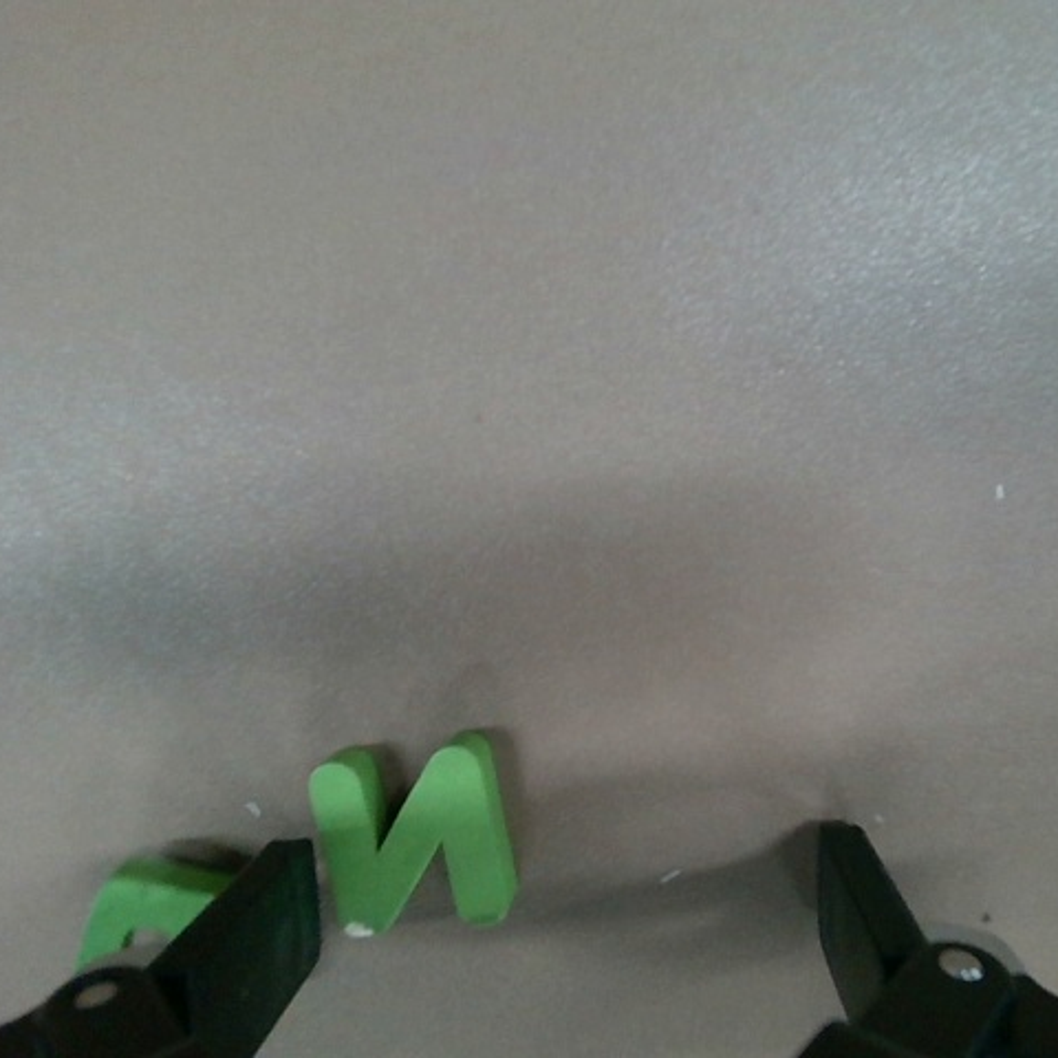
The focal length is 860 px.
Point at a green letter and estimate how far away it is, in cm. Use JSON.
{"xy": [450, 810], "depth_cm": 14.3}
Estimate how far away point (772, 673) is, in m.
0.142
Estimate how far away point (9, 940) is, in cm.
15.6
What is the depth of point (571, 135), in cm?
13.4
